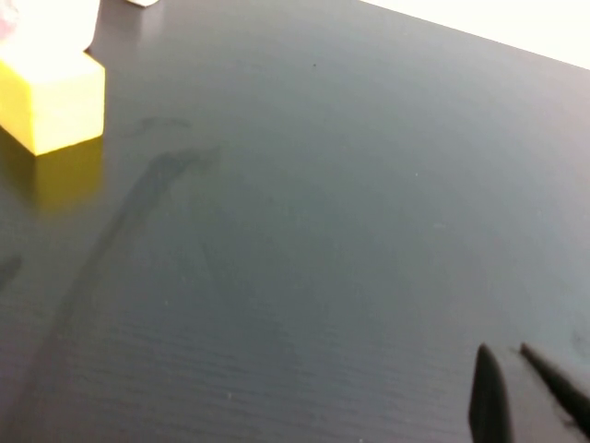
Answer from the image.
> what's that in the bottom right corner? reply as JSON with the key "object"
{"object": "black gripper fingers"}
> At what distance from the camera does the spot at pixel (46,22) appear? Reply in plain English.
It's 23.8 cm away.
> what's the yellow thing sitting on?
a dark, shiny tabletop
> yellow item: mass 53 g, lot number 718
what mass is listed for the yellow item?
The yellow item's listed mass is 53 g.
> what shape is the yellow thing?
boxy, like a block
